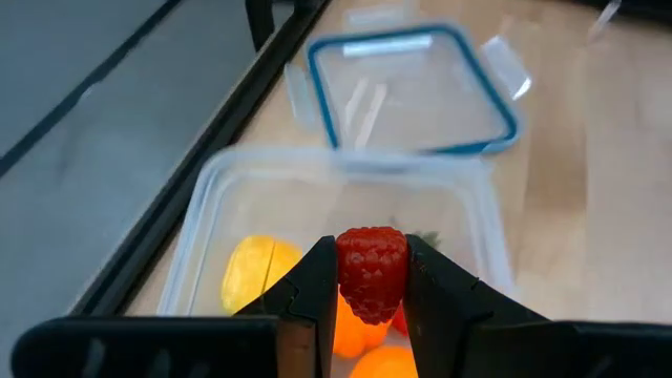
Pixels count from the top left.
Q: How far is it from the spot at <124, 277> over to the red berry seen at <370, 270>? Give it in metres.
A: ~0.196 meters
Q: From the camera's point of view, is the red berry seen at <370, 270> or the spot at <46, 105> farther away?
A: The spot at <46, 105>
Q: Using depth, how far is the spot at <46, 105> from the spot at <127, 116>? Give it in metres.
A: ~0.375 meters
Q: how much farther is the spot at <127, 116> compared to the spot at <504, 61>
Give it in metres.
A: ~1.088 meters
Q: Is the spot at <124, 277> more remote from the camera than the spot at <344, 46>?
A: No
